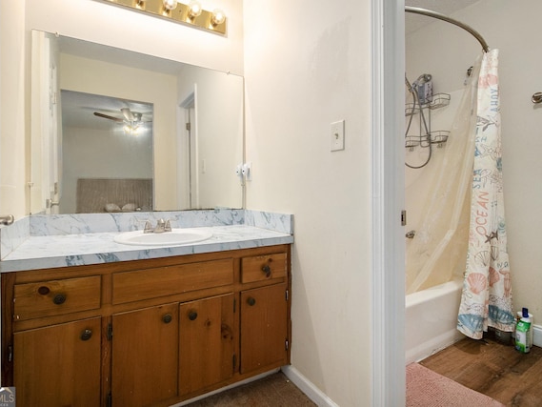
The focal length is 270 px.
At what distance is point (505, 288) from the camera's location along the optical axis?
1.88 meters

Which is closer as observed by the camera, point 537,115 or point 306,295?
point 306,295

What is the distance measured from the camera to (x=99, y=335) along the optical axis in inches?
40.3

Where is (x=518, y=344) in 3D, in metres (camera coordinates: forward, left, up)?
(1.78, -1.54, -0.88)

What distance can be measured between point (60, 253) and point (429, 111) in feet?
8.74

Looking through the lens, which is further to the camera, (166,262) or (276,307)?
(276,307)

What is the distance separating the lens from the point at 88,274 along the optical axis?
1.00m

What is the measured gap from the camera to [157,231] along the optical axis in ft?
4.96

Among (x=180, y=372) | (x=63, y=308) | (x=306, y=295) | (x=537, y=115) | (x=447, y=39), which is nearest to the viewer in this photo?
(x=63, y=308)

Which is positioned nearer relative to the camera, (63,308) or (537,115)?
(63,308)

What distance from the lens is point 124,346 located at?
107 cm

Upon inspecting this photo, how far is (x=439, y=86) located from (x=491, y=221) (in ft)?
3.86

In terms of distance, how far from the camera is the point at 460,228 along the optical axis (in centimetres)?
202

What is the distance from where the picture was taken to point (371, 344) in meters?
1.08

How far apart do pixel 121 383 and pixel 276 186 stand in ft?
3.82

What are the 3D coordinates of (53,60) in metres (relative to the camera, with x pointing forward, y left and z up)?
(1.36, 1.11, 0.73)

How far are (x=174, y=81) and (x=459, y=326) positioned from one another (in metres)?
2.44

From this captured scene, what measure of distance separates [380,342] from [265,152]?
1153 mm

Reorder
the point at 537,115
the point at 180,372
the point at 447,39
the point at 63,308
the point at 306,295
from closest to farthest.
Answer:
the point at 63,308, the point at 180,372, the point at 306,295, the point at 537,115, the point at 447,39

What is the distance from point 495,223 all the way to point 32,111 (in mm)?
2779

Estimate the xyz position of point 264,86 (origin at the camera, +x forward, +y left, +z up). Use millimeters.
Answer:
(1715, 46, 732)

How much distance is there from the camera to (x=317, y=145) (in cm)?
132

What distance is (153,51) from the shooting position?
1625 millimetres
